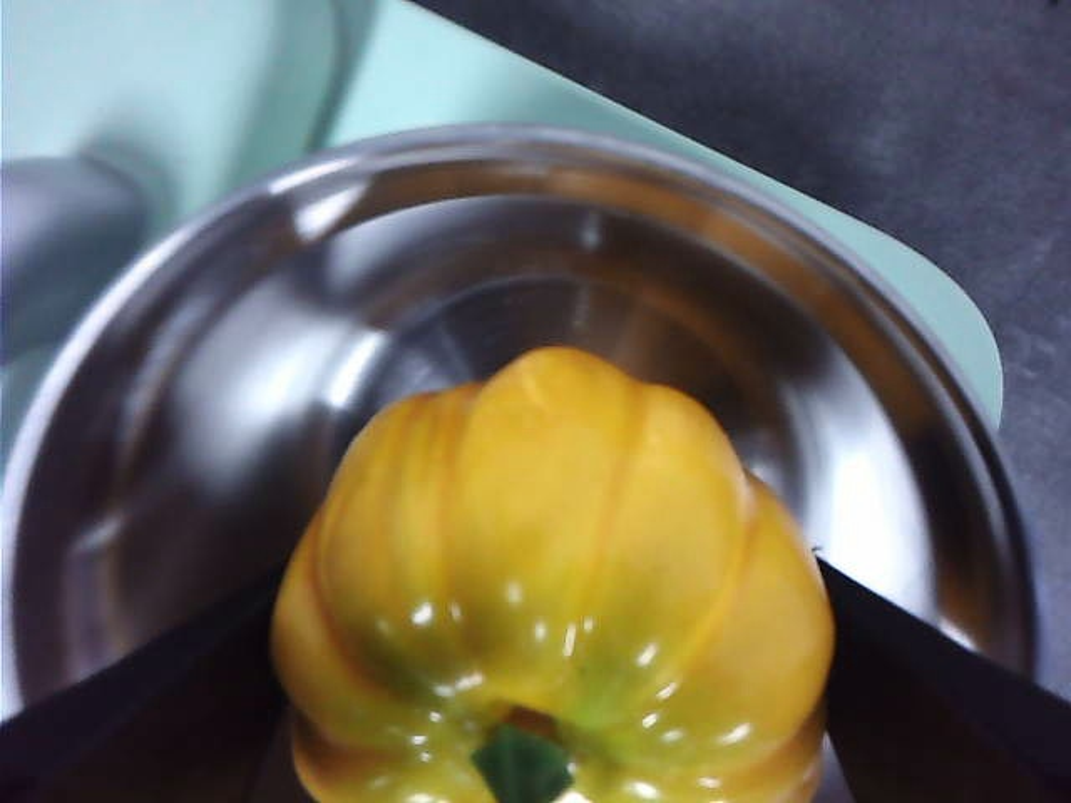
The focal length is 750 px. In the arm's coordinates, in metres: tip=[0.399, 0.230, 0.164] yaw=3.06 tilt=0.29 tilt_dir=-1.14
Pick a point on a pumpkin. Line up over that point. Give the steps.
Pumpkin: pixel (553, 577)
Spot straight below the gripper: (555, 580)
Gap right in the image ≈ 0.005 m
Gap up in the image ≈ 0.016 m
Image right, in the arm's axes = (cos(yaw), sin(yaw)) = (cos(3.06), sin(3.06)) = (-0.997, 0.082)
Image up, in the arm's axes = (-sin(yaw), cos(yaw)) = (-0.082, -0.997)
Move = gap right × image right + gap up × image up = 0.005 × (-0.997, 0.082) + 0.016 × (-0.082, -0.997) = (-0.006, -0.016) m
Goal = tip + move = (0.399, 0.230) + (-0.006, -0.016) = (0.393, 0.214) m
Length of the move = √((-0.006)² + (-0.016)²) = 0.017 m
Lined up to begin with (within 0.02 m)? 0.017 < 0.02, so yes
